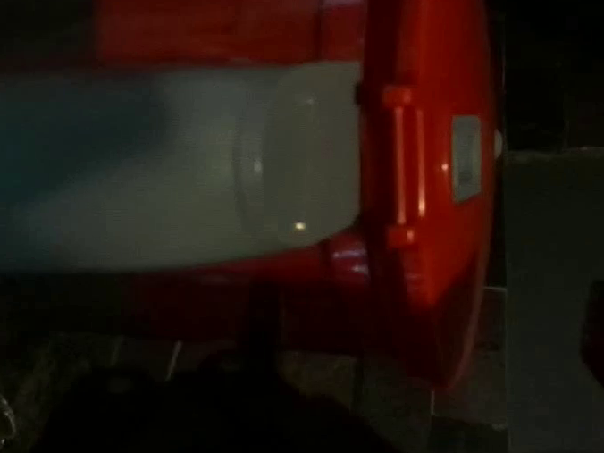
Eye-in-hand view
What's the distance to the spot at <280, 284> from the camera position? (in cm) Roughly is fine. Around 15 cm.
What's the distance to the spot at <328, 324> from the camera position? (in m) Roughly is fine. The spot at <328, 324> sits about 0.16 m away.
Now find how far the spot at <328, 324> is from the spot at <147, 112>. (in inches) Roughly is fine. About 3 in, straight-line.
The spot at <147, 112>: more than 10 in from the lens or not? no
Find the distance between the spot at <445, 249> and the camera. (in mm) The spot at <445, 249> sits about 159 mm away.
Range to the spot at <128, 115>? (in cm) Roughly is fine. Roughly 11 cm.
